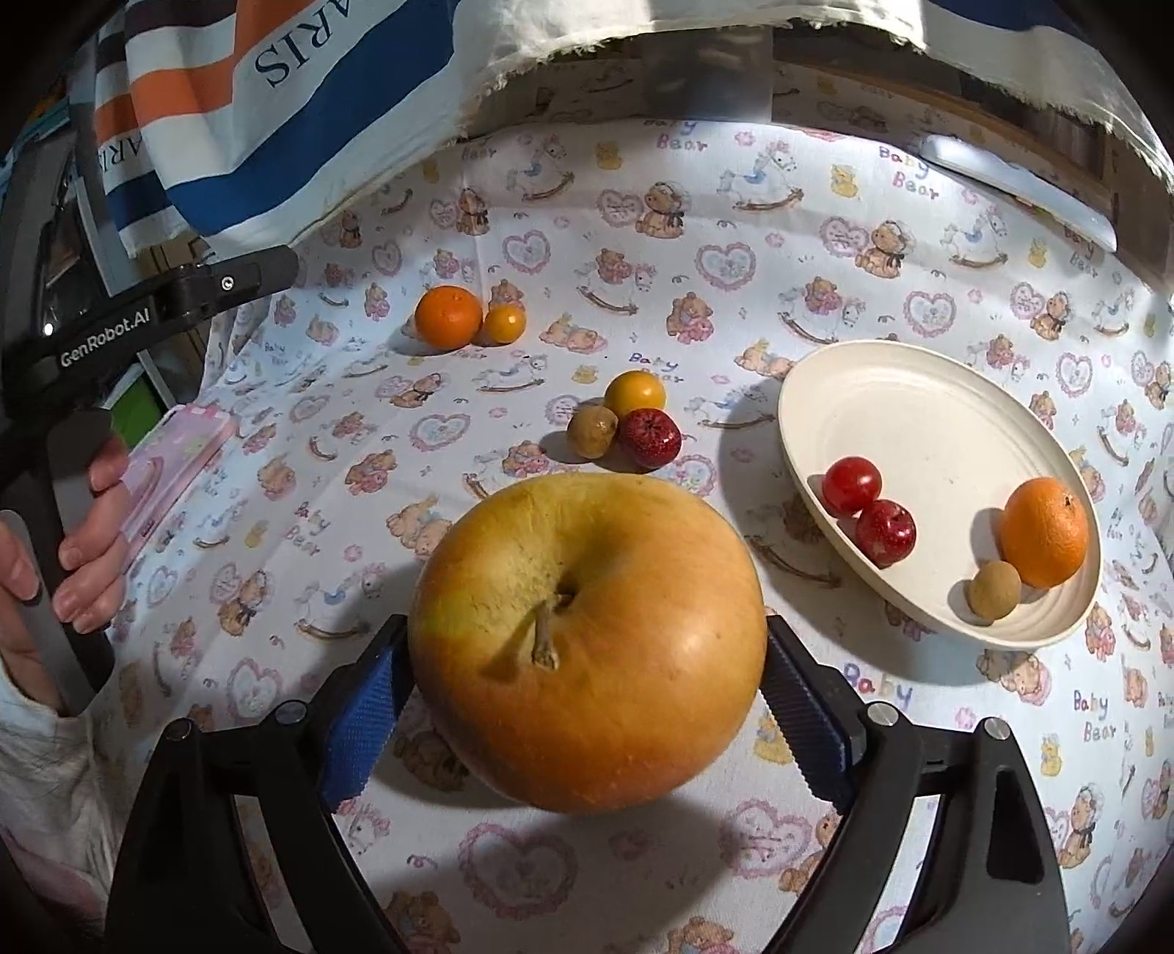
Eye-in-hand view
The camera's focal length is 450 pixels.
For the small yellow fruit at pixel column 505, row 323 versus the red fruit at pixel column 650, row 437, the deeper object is the small yellow fruit.
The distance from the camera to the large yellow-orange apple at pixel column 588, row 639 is 7.5 cm.
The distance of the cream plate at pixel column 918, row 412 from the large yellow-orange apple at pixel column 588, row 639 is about 23.7 cm.
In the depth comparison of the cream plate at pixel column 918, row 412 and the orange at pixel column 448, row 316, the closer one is the cream plate.
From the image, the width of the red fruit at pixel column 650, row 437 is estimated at 2.8 cm.
